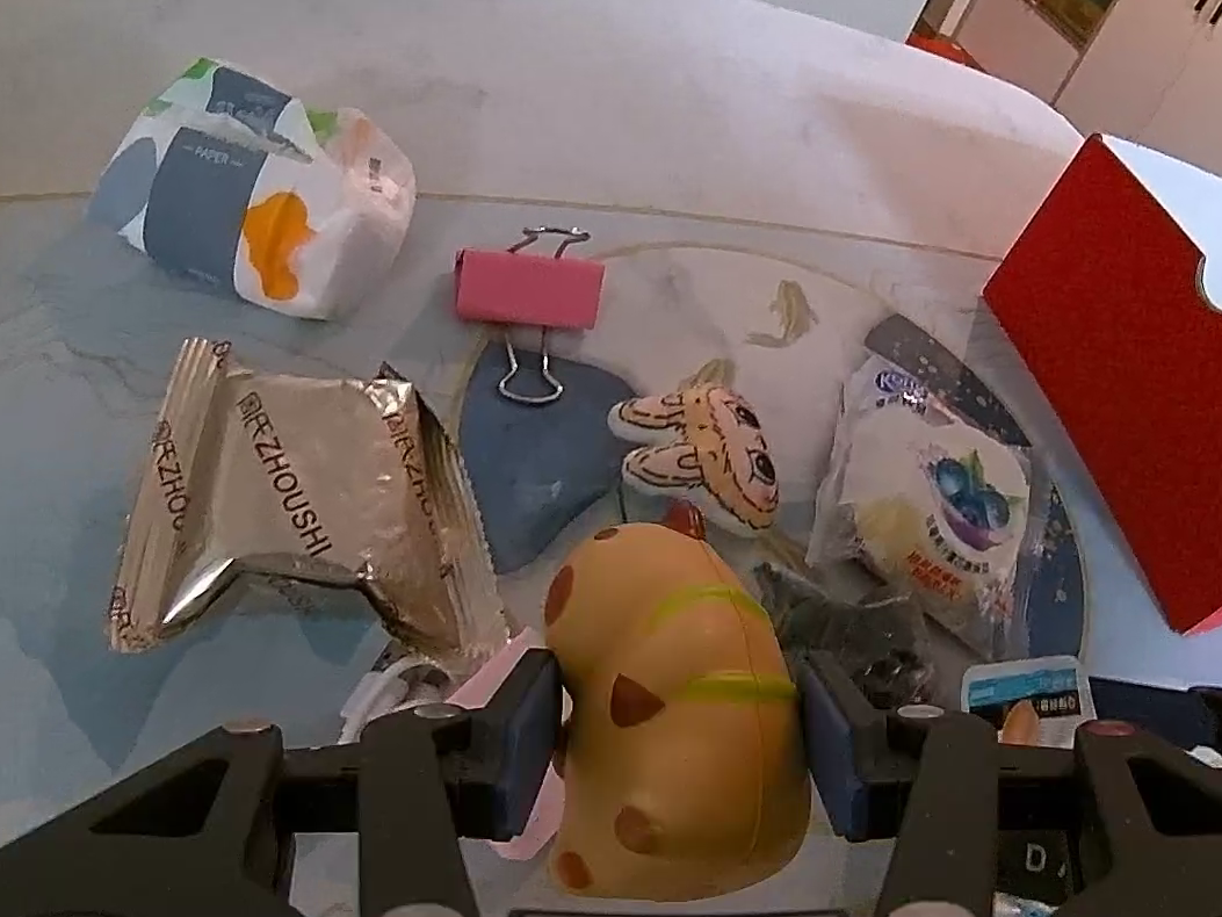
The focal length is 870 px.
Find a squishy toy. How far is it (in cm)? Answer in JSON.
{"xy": [677, 723], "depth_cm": 11.9}
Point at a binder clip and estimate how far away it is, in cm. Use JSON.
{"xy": [528, 288], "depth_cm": 30.2}
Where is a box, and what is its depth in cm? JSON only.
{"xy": [1187, 398], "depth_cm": 32.1}
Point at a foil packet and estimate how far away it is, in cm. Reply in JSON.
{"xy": [294, 503], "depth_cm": 19.7}
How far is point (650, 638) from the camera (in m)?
0.126
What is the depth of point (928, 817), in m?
0.076
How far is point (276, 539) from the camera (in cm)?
19.2
